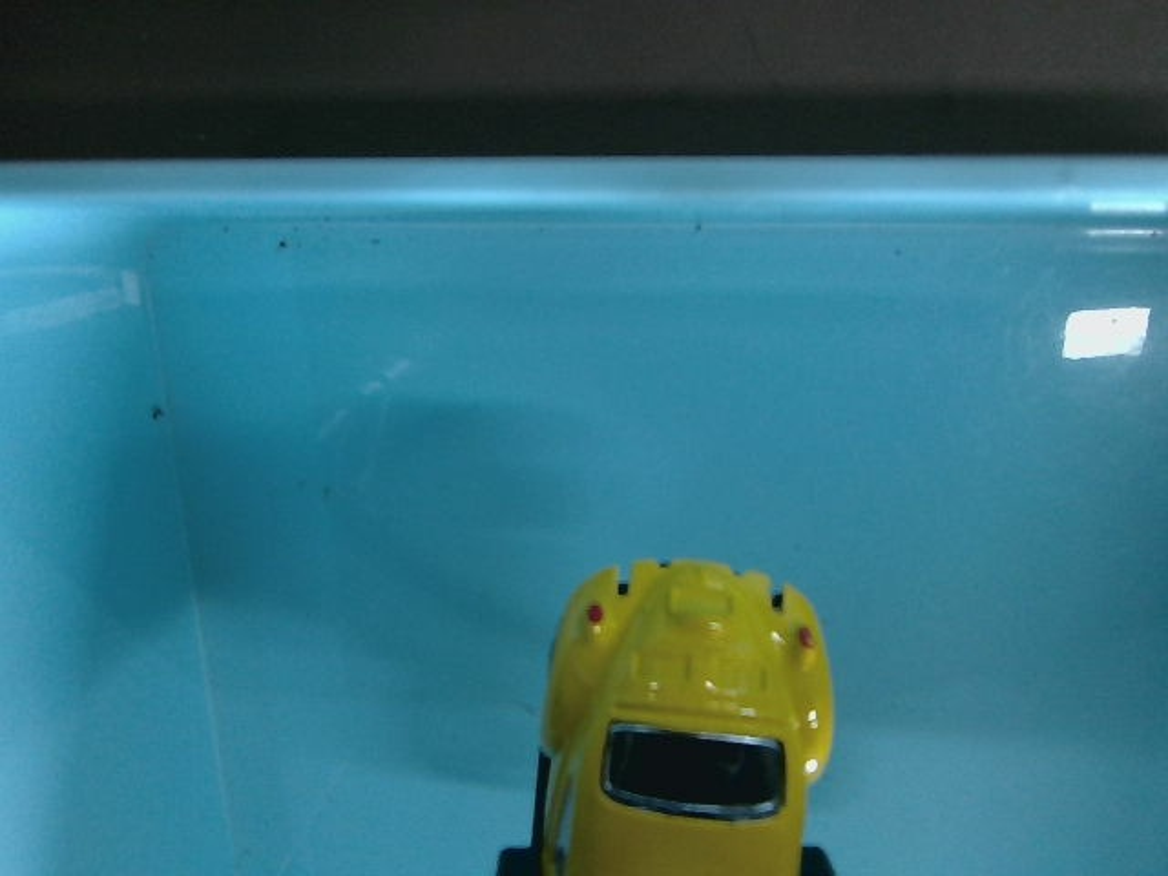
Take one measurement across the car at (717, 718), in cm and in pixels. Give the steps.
True size ≈ 4.5 cm
Edge pixels: (544, 718), (833, 718)
Size in the image = 833 − 544 = 289 px
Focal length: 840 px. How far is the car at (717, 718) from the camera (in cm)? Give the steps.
Distance from the camera = focal length × true size / size in the image = 840 × 4.5 / 289 = 13.1 cm
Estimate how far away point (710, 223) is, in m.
0.190
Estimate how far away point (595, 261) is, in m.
0.195
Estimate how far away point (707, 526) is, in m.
0.209
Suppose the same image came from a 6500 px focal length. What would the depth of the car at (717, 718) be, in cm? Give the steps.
Distance from the camera = focal length × true size / size in the image = 6500 × 4.5 / 289 = 101.2 cm
